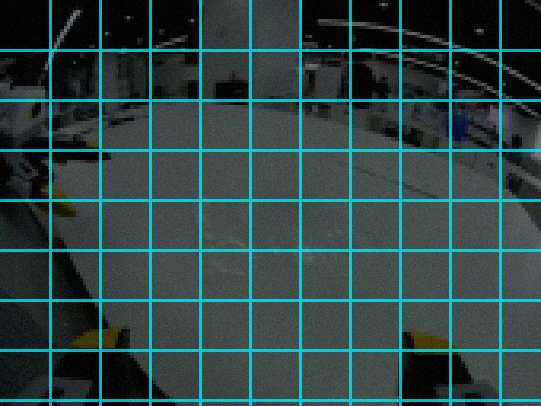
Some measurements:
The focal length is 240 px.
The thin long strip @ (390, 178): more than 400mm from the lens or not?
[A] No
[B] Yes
[B] Yes
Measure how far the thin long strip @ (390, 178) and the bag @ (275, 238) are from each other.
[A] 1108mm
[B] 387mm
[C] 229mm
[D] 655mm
[B] 387mm
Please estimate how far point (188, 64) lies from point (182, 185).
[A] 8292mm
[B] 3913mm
[B] 3913mm
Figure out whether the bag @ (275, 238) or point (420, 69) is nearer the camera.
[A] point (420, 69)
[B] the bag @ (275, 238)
[B] the bag @ (275, 238)
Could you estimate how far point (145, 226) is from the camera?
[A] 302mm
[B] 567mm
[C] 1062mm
[A] 302mm
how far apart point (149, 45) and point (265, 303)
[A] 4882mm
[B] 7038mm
[B] 7038mm
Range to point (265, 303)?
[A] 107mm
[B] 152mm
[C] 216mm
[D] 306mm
[C] 216mm
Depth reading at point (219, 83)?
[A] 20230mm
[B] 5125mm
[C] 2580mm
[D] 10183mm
[C] 2580mm
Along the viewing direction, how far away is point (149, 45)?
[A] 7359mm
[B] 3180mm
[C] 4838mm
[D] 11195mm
[C] 4838mm
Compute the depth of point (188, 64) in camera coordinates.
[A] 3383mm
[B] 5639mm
[A] 3383mm
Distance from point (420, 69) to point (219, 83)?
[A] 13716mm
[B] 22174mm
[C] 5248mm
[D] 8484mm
[C] 5248mm
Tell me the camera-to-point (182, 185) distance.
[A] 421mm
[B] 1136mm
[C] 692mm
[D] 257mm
[A] 421mm
